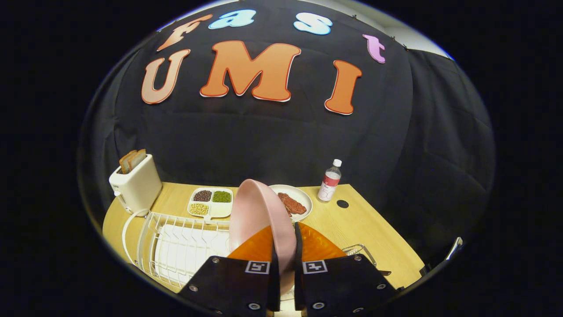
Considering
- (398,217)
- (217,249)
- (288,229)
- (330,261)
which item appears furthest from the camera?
(398,217)

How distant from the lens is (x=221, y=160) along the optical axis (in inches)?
22.06

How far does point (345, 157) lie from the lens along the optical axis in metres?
0.68

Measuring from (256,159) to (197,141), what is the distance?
10.41 inches

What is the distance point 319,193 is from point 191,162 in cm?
55.2

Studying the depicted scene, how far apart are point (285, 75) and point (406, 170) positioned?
0.84 metres

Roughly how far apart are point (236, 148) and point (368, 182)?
74.9cm

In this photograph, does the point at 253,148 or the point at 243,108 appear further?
the point at 253,148

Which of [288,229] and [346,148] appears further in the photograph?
[346,148]

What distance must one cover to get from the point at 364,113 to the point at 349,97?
5.07 inches

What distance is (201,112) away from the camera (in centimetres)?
44.6

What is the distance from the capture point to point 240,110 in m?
0.48

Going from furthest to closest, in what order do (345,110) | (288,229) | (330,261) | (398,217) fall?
(398,217) → (345,110) → (288,229) → (330,261)

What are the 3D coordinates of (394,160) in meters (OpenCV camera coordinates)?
(0.650, -0.024, 0.675)

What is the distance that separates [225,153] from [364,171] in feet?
2.37

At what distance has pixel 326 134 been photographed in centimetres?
59.6

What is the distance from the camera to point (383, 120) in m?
0.61

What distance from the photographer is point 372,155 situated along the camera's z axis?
686 millimetres

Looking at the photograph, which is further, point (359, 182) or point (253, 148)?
point (359, 182)

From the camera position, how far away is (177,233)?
258 mm

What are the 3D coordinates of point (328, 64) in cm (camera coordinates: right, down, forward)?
(18.0, -47.0, 43.5)

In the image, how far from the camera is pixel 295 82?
462 mm

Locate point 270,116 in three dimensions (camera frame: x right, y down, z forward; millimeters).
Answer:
(-56, -209, 512)
